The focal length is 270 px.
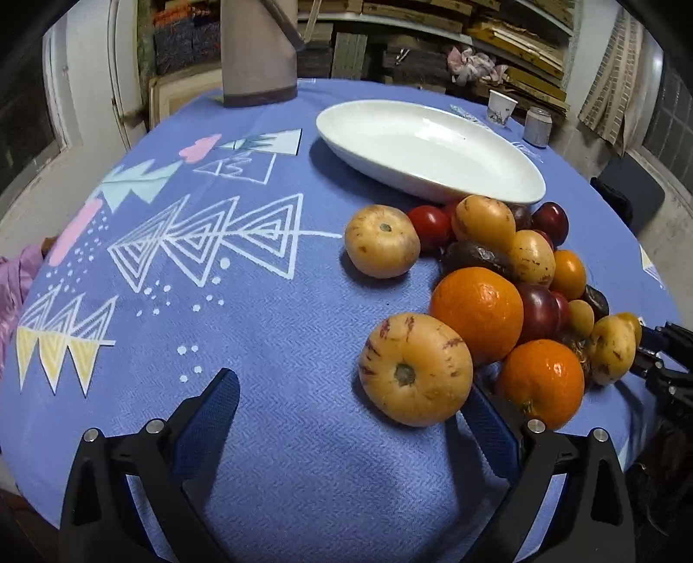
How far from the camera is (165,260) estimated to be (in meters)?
0.152

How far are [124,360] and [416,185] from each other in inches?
8.62

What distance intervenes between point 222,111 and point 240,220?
378 mm

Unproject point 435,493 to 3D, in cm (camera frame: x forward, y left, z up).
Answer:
(8.6, -3.8, -8.5)

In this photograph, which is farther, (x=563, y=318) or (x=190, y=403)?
(x=563, y=318)

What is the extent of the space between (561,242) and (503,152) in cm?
16.8

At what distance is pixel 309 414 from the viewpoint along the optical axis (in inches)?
4.20

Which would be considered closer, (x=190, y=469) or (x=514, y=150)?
(x=190, y=469)

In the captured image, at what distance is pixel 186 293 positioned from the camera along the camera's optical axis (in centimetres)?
13.8

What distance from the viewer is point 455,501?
8.3 cm

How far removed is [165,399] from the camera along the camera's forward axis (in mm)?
101

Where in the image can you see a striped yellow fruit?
[415,369]

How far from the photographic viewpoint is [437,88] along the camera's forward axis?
1094 mm

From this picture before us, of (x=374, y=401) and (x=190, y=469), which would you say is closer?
(x=190, y=469)

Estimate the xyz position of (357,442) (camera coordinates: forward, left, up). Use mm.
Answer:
(101, -4, -62)

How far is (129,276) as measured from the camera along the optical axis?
0.140 meters

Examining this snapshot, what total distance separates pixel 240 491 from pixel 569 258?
9.30 inches

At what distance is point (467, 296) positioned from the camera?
102 millimetres
